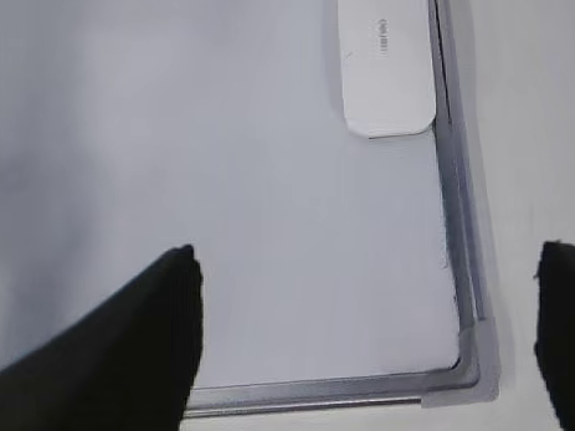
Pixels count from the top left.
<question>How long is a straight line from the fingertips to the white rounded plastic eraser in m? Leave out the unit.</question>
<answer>0.320</answer>
